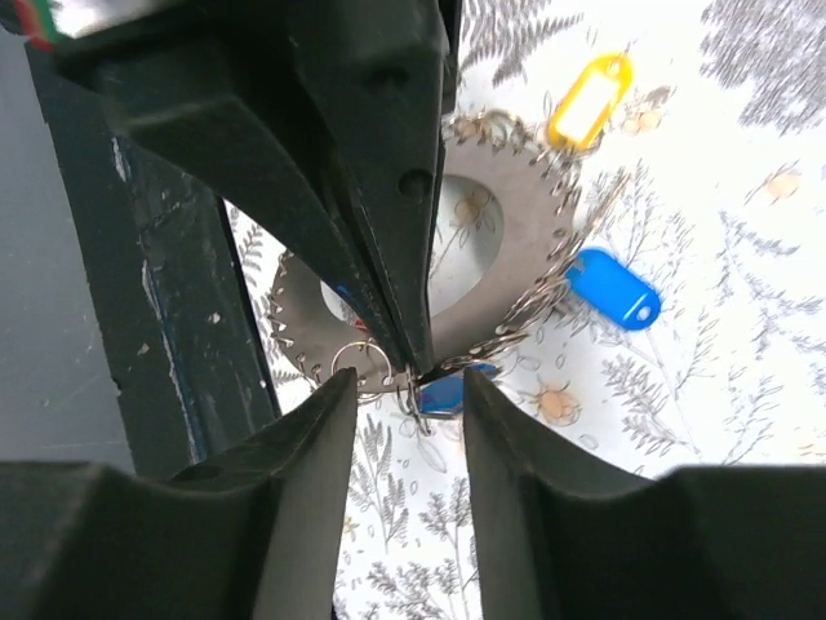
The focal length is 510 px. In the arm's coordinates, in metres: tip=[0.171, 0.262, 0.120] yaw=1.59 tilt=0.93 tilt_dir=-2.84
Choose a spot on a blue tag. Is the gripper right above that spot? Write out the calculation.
Blue tag: pixel (443, 397)
Where the gripper would land: (425, 375)
Gap right in the picture ≈ 0.000 m
Gap up in the picture ≈ -0.010 m
Picture right, in the arm's axes = (cos(yaw), sin(yaw)) = (cos(1.59), sin(1.59)) = (-0.019, 1.000)
Picture up, in the arm's axes = (-sin(yaw), cos(yaw)) = (-1.000, -0.019)
Move = gap right × picture right + gap up × picture up = 0.000 × (-0.019, 1.000) + (-0.010) × (-1.000, -0.019) = (0.010, 0.000) m
Goal = tip + move = (0.171, 0.262) + (0.010, 0.000) = (0.181, 0.262) m
Length of the move = √(0.010² + 0.000²) = 0.010 m
Lined up (within 0.02 m)? 0.010 < 0.02, so yes
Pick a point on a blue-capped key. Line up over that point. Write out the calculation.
Blue-capped key: pixel (600, 280)
Where the gripper would land: (425, 375)
Gap right in the picture ≈ 0.053 m
Gap up in the picture ≈ 0.035 m
Picture right, in the arm's axes = (cos(yaw), sin(yaw)) = (cos(1.59), sin(1.59)) = (-0.019, 1.000)
Picture up, in the arm's axes = (-sin(yaw), cos(yaw)) = (-1.000, -0.019)
Move = gap right × picture right + gap up × picture up = 0.053 × (-0.019, 1.000) + 0.035 × (-1.000, -0.019) = (-0.036, 0.052) m
Goal = tip + move = (0.171, 0.262) + (-0.036, 0.052) = (0.135, 0.314) m
Length of the move = √((-0.036)² + 0.052²) = 0.063 m
Already lined up (within 0.02 m)? 0.063 ≥ 0.02, so no
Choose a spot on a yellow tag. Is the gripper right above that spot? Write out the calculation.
Yellow tag: pixel (600, 87)
Where the gripper would land: (425, 375)
Gap right in the picture ≈ 0.052 m
Gap up in the picture ≈ 0.125 m
Picture right, in the arm's axes = (cos(yaw), sin(yaw)) = (cos(1.59), sin(1.59)) = (-0.019, 1.000)
Picture up, in the arm's axes = (-sin(yaw), cos(yaw)) = (-1.000, -0.019)
Move = gap right × picture right + gap up × picture up = 0.052 × (-0.019, 1.000) + 0.125 × (-1.000, -0.019) = (-0.126, 0.050) m
Goal = tip + move = (0.171, 0.262) + (-0.126, 0.050) = (0.045, 0.312) m
Length of the move = √((-0.126)² + 0.050²) = 0.136 m
Lined up (within 0.02 m)? 0.136 ≥ 0.02, so no
